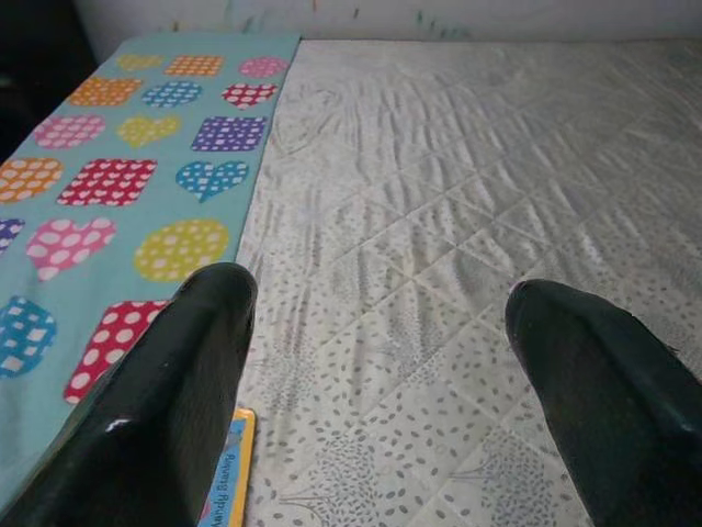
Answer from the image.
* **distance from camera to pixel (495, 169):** 802 millimeters.
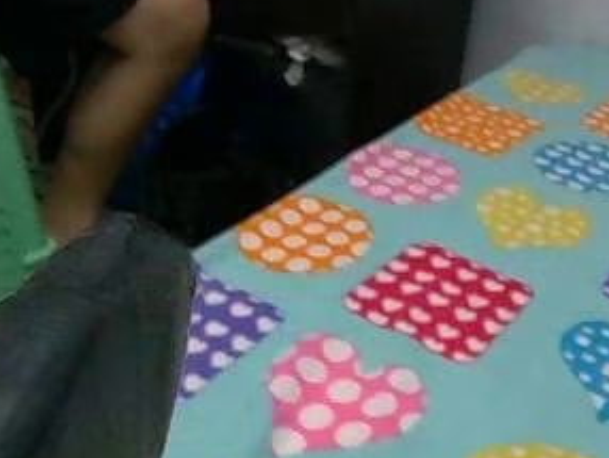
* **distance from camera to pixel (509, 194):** 942 millimeters.
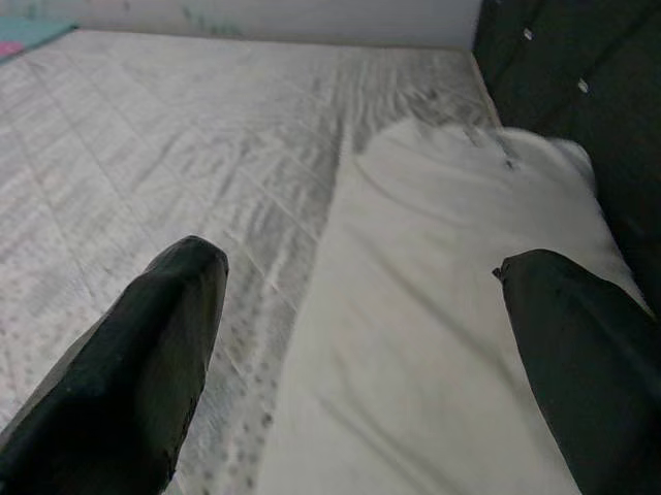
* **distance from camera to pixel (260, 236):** 621 millimeters.
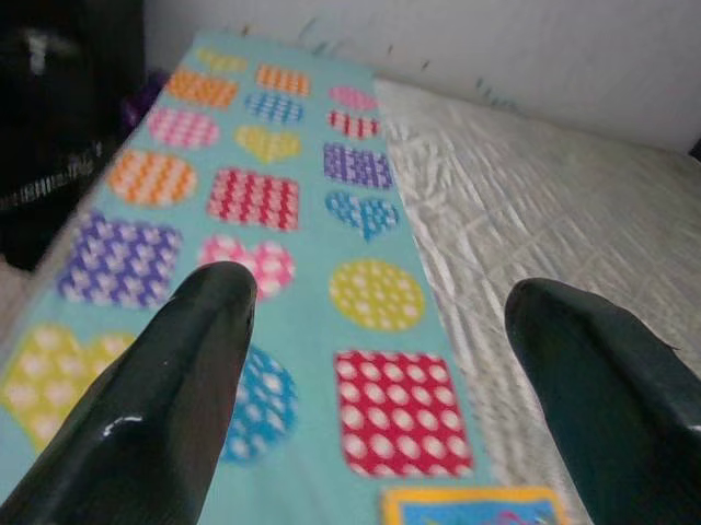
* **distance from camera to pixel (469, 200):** 882 millimeters.
